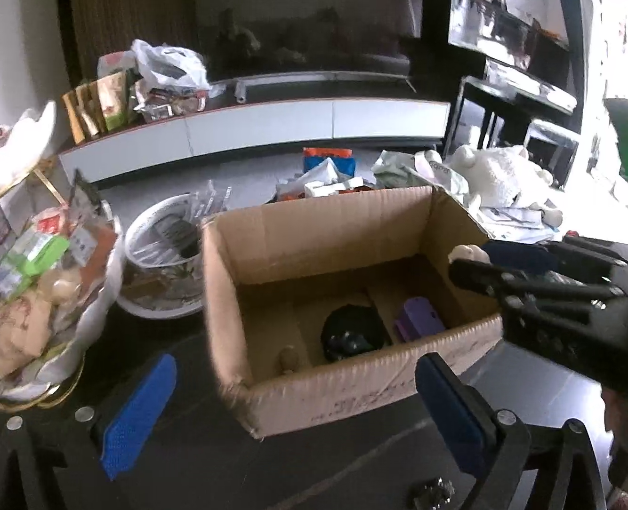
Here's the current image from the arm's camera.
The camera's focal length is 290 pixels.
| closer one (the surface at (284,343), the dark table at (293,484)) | the dark table at (293,484) |
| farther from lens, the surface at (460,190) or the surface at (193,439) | the surface at (460,190) |
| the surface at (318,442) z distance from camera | 234 mm |
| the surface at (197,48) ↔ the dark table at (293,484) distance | 1580 mm |
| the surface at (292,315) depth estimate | 317 mm |
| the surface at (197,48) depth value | 1059 mm |
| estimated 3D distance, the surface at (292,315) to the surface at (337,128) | 1161 mm |
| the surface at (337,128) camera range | 1264 mm |
